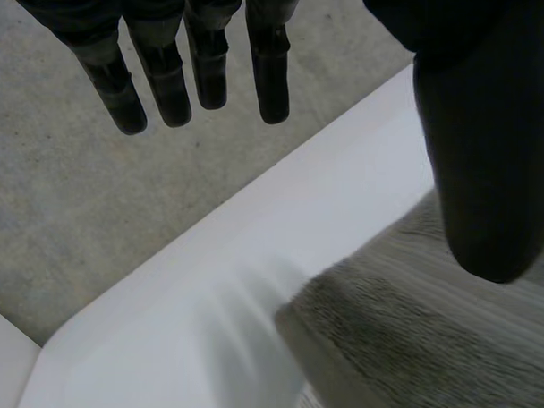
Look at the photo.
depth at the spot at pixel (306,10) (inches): 22.8
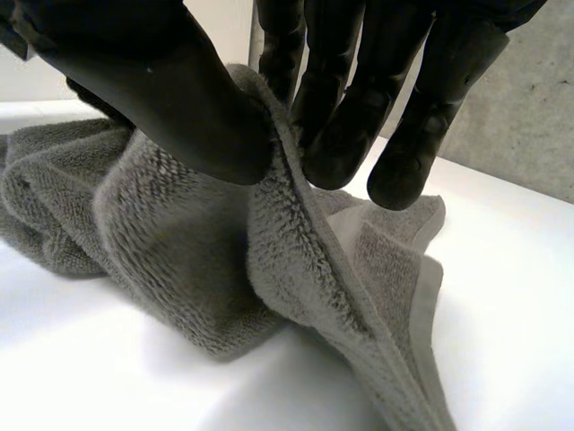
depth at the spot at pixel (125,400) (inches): 7.1
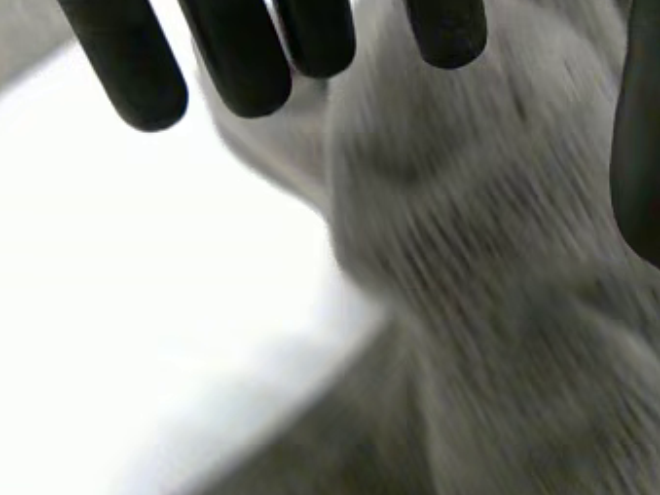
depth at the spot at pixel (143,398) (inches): 12.8
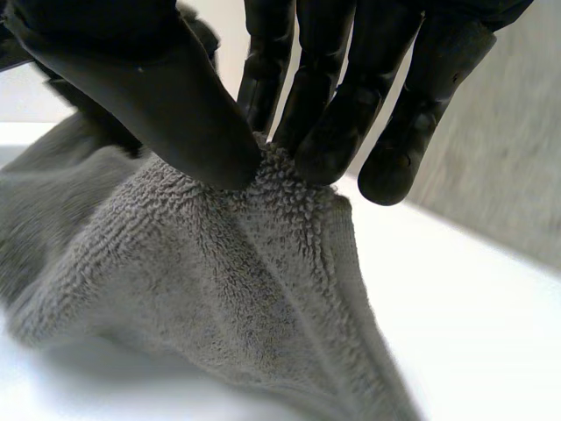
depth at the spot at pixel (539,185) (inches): 21.5
